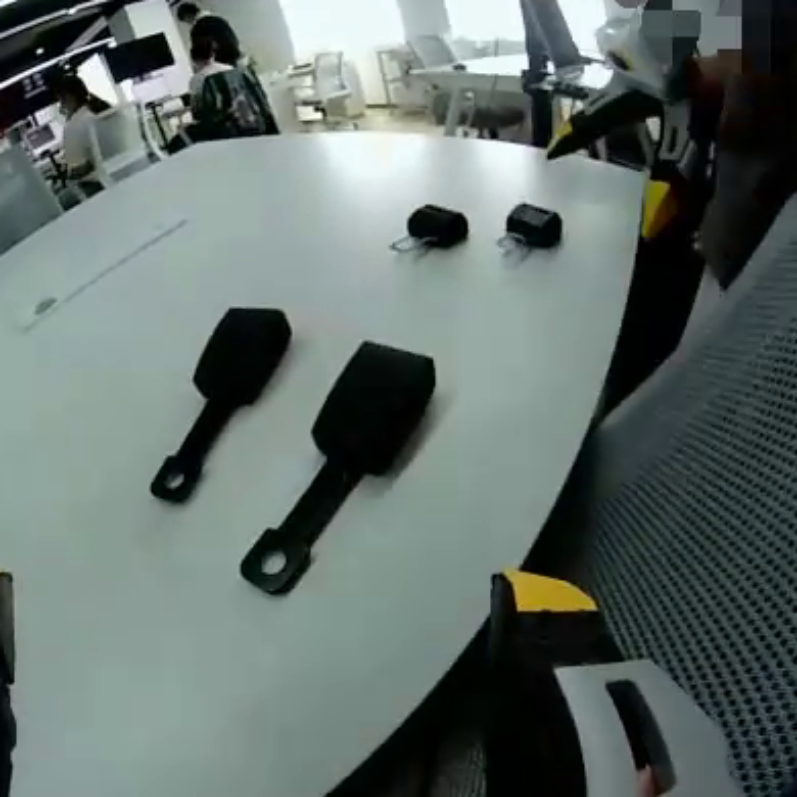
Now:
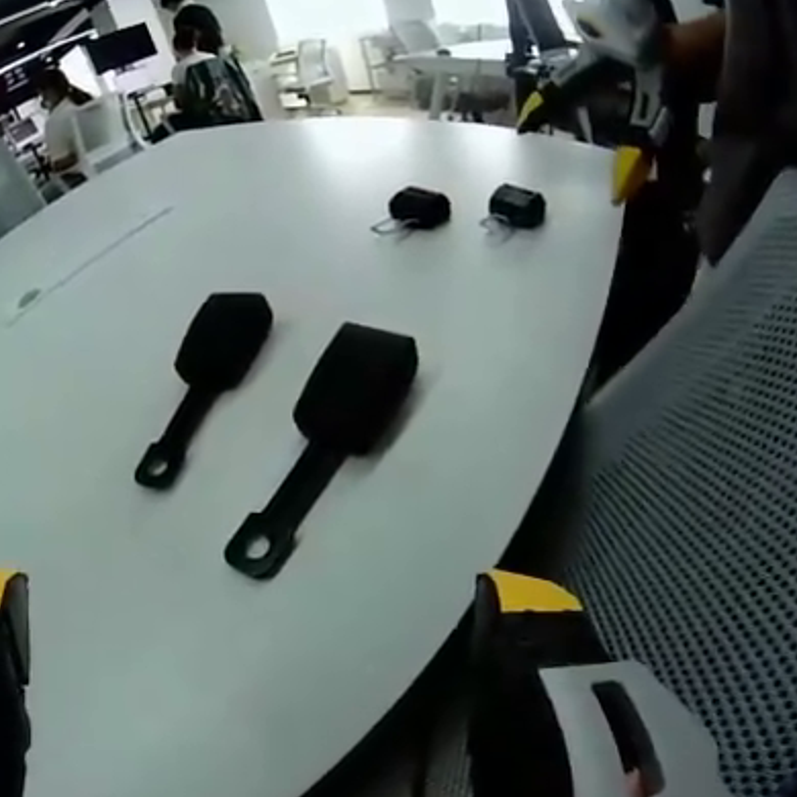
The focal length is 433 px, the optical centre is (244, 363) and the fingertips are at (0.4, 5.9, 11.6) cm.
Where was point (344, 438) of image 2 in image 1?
[361, 456]
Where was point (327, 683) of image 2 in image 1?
[339, 696]
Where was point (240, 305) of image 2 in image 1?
[258, 321]
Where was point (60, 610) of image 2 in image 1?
[66, 619]
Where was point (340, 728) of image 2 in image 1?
[349, 740]
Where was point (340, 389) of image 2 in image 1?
[358, 407]
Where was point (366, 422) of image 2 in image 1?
[384, 440]
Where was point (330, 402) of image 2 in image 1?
[348, 420]
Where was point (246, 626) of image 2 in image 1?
[258, 641]
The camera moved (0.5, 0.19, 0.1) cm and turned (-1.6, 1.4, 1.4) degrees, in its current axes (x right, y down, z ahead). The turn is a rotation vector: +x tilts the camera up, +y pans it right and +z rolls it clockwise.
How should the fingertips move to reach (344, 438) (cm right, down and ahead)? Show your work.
In image 1: (361, 456)
Lens distortion: small
Corrected for the turn = (361, 456) rotated by (1.6, -1.4, -1.4) degrees = (351, 440)
Shift in x = 351 - 344 = 7 px, too small to triangulate
Estimated depth: about 21.5 cm
Right of the camera: about 5.1 cm
Down from the camera: about 3.8 cm
Offset = (right, down, depth) - fingertips = (5.1, 3.8, 21.5) - (0.4, 5.9, 11.6) = (4.7, -2.1, 9.9) cm
Would closing now pinch that exact spot? no
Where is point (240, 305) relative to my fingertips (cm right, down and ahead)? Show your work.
In image 1: (258, 321)
Lens distortion: small
Corrected for the turn = (258, 321) rotated by (1.6, -1.4, -1.4) degrees = (246, 309)
Shift in x = 246 - 240 = 6 px, too small to triangulate
Estimated depth: about 30.3 cm
Right of the camera = (x - centre x) * depth / focal length = (240 - 244) * 30.3 / 433 = -0.3 cm
Down from the camera = (y - centre y) * depth / focal length = (305 - 363) * 30.3 / 433 = -4.1 cm
Offset = (right, down, depth) - fingertips = (-0.3, -4.1, 30.3) - (0.4, 5.9, 11.6) = (-0.7, -10.0, 18.7) cm
Would closing now pinch that exact spot? no
